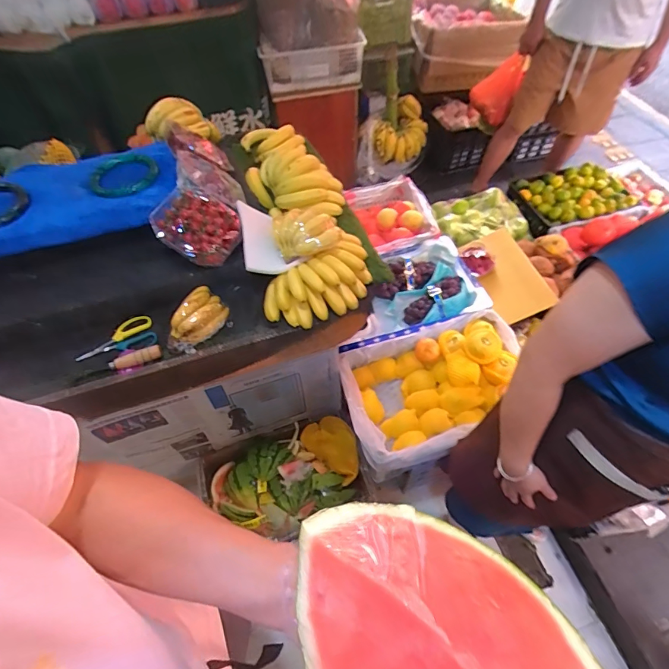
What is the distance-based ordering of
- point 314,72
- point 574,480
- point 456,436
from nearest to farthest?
point 574,480 → point 456,436 → point 314,72

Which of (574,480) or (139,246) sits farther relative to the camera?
(139,246)

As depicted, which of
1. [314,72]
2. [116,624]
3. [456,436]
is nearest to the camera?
[116,624]

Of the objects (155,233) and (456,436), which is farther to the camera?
(456,436)

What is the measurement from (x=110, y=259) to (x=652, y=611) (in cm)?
167.7

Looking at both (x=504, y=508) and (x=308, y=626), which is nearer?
(x=308, y=626)

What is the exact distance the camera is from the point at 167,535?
0.358m

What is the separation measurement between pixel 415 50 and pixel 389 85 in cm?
24.8

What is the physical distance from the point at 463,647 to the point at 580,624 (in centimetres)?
138.7

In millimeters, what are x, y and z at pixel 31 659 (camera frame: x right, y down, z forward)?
(-168, 180, 230)

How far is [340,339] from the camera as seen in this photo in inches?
35.59

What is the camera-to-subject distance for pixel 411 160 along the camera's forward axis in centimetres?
228.6

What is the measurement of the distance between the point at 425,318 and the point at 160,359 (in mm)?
851

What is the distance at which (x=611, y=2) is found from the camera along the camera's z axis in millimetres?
1440

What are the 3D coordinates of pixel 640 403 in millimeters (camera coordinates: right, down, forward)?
(422, 95, 571)

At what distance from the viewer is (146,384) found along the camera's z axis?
2.627ft

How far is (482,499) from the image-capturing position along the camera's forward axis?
0.950m

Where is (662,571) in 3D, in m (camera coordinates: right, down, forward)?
(0.937, 0.677, 1.182)

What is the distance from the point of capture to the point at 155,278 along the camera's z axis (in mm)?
834

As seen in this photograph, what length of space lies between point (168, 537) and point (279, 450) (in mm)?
987

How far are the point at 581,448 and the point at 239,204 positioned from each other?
0.778m

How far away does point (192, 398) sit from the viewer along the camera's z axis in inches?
42.37

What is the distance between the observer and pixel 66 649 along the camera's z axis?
0.247 m
